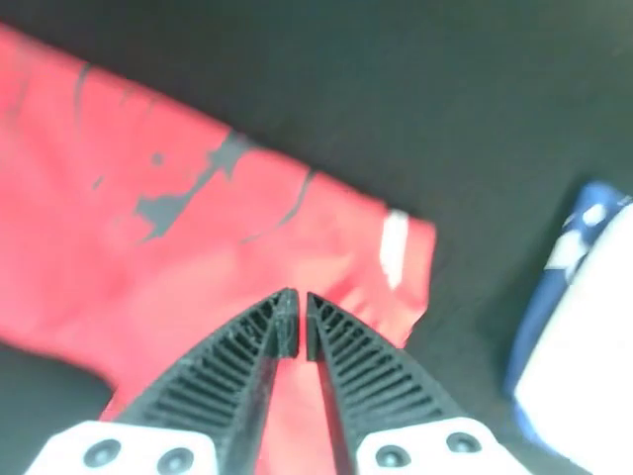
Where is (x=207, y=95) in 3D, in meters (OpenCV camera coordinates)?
(-0.074, -0.086, 0.269)

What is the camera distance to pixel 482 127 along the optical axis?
0.28 metres

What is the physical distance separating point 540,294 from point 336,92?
17.6 centimetres

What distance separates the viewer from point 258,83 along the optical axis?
27.2 centimetres

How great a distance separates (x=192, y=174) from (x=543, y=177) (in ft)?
0.72

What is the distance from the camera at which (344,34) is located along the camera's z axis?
0.911 ft

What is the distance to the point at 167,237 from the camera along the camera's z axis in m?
0.27

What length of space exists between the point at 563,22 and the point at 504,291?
17.8 cm

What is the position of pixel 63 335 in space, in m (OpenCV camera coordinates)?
(-0.160, 0.059, 0.269)

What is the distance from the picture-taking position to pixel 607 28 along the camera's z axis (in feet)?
0.95

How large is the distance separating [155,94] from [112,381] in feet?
0.57

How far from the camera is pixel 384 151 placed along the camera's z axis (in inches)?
10.91

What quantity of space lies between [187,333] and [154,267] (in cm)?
4.5

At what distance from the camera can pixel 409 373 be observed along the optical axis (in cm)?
9.7

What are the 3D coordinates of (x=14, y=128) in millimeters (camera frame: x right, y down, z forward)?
(-190, -66, 268)

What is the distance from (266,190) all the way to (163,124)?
0.243 feet

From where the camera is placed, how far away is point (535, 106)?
286 mm

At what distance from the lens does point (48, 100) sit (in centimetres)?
26.9
